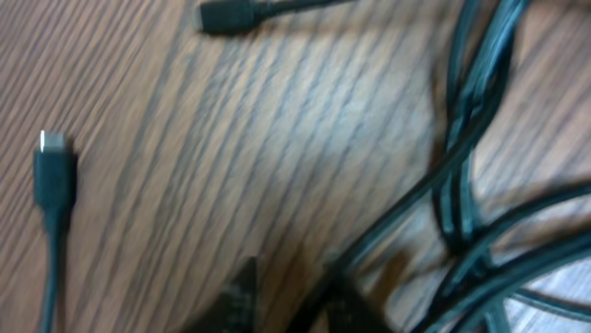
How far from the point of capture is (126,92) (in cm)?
12.4

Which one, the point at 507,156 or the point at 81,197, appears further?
the point at 81,197

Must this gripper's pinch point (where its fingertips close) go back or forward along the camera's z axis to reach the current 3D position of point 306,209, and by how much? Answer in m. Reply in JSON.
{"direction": "forward", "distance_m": 0.017}

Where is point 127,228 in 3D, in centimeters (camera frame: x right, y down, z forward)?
(-6.9, 2.5, 12.2)

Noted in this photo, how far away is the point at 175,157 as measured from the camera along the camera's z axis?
12.0 centimetres

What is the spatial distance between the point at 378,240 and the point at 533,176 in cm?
5.7

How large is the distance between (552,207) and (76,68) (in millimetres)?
192

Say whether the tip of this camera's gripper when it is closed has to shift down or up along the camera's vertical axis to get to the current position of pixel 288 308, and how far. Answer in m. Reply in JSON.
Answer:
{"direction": "down", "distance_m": 0.019}

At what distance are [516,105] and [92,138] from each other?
164 mm

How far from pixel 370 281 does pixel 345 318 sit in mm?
51

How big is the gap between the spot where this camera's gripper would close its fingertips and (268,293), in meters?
0.025

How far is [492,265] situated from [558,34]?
83 mm

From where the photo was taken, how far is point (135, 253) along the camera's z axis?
0.122 meters

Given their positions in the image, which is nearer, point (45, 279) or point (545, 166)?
point (545, 166)

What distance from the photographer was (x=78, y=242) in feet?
0.411

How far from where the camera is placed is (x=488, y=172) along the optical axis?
0.342 ft

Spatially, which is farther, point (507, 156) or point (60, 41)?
point (60, 41)

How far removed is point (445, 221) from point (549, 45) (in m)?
0.070

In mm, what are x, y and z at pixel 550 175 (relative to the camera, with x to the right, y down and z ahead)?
(87, 3, 102)

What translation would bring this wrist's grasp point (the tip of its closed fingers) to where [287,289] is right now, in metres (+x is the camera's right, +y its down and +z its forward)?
(-0.002, 0.012, 0.017)

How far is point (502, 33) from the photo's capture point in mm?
99

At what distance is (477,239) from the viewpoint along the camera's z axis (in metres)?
0.101

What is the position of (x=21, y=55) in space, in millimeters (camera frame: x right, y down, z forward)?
(-122, -49, 132)

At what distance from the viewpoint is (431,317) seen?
0.341ft

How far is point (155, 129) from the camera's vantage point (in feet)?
0.399
